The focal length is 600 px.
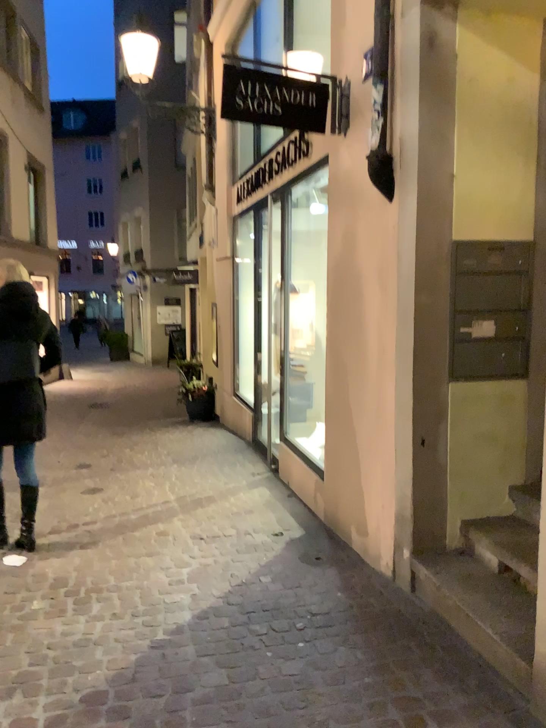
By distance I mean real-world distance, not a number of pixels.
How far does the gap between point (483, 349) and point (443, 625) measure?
1261 millimetres

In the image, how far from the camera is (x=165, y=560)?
346 cm

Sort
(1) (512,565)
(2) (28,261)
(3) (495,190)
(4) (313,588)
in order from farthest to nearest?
(2) (28,261), (4) (313,588), (3) (495,190), (1) (512,565)

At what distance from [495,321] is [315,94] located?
1.66 m

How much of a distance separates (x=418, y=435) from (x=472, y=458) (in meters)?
0.30

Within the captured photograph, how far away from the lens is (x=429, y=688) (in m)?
2.20

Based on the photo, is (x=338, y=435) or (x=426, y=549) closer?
(x=426, y=549)

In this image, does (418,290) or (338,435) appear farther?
(338,435)

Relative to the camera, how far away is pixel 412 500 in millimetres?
2926

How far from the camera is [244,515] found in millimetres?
4246

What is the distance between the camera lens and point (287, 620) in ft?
8.95

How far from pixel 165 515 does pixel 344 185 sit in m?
2.53

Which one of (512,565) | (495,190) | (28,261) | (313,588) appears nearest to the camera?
(512,565)

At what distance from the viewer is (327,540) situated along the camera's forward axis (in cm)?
372

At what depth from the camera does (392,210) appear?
292cm

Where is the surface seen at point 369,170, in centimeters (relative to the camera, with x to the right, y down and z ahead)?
(48, -90, 294)

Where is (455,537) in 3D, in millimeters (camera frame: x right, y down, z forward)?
(898, 889, 2957)

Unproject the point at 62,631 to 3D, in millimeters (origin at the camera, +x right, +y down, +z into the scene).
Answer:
(-932, 1226, 2686)

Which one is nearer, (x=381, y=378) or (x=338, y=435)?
(x=381, y=378)

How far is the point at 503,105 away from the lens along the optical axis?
9.14ft

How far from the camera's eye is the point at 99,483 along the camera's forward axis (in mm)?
4945

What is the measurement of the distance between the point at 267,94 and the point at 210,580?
8.69ft

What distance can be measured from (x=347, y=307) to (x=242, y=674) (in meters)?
1.95
